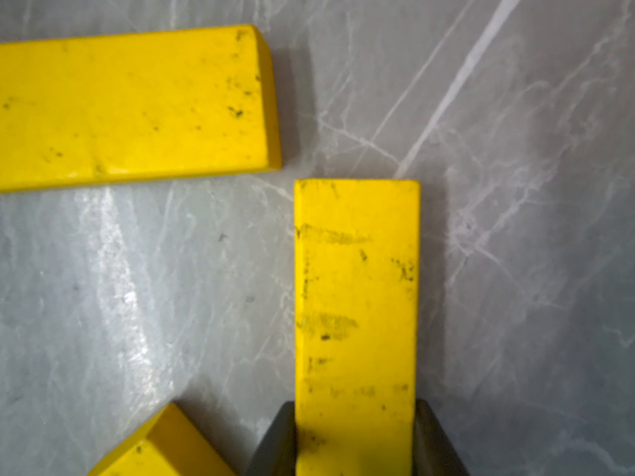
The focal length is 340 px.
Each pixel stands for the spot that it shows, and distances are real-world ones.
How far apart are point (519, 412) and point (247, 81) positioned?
11.3 cm

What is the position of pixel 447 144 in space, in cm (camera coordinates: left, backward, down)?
(-3.6, -8.8, -2.4)

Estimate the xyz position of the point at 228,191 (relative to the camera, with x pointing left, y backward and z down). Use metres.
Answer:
(0.023, -0.094, -0.012)

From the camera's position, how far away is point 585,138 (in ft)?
0.281

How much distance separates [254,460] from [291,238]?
4.8 cm

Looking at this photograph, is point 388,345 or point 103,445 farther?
point 103,445

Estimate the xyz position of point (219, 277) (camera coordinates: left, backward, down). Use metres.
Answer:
(0.026, -0.097, 0.010)

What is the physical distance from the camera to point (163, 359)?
0.101m

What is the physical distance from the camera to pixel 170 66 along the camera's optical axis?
7.7cm

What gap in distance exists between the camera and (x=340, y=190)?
0.077 metres

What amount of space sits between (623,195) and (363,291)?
0.080 meters

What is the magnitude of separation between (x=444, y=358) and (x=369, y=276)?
0.039 metres

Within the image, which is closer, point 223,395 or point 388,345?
point 388,345

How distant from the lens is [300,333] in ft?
0.267

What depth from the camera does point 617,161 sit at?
0.086m

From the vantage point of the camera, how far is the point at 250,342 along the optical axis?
0.322 feet

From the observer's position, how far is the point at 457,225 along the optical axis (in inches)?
3.58

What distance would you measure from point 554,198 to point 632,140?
2.7 cm

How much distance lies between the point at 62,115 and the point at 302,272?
0.062 metres

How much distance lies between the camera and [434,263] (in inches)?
3.65
